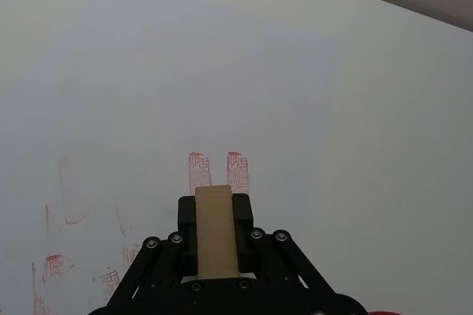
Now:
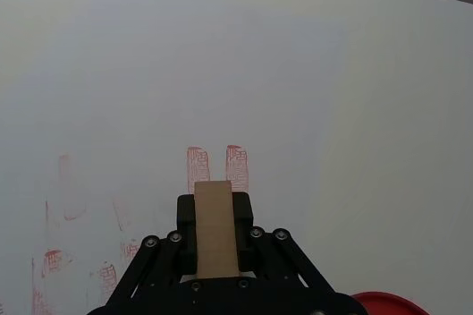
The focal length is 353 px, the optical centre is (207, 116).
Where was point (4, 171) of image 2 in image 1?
[29, 186]
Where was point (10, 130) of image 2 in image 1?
[37, 144]
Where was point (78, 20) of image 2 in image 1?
[108, 40]
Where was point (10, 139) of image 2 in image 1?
[36, 154]
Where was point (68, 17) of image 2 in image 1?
[98, 36]
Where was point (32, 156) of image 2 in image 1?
[58, 172]
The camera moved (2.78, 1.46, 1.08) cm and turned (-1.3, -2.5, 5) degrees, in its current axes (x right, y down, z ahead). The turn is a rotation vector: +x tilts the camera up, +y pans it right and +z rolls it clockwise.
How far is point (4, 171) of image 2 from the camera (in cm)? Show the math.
In image 1: (29, 186)
Lens distortion: small
Corrected for the turn = (29, 186) rotated by (1.3, 2.5, -5) degrees = (55, 191)
Disparity in x = 55 − 4 = 51 px
Pixels from centre = 55 − 207 = -152 px
Depth = (focal length × move right − pixels from centre × move ahead) ÷ disparity = (353 × 2.78 − (-152) × 1.08) ÷ 51 = (981.34 − (-164.16)) ÷ 51 = 1145.5 ÷ 51 = 22.5 cm
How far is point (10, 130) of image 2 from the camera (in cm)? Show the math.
In image 1: (37, 144)
Lens distortion: small
Corrected for the turn = (37, 144) rotated by (1.3, 2.5, -5) degrees = (59, 149)
Disparity in x = 59 − 10 = 49 px
Pixels from centre = 59 − 207 = -148 px
Depth = (focal length × move right − pixels from centre × move ahead) ÷ disparity = (353 × 2.78 − (-148) × 1.08) ÷ 49 = (981.34 − (-159.84)) ÷ 49 = 1141.18 ÷ 49 = 23.3 cm
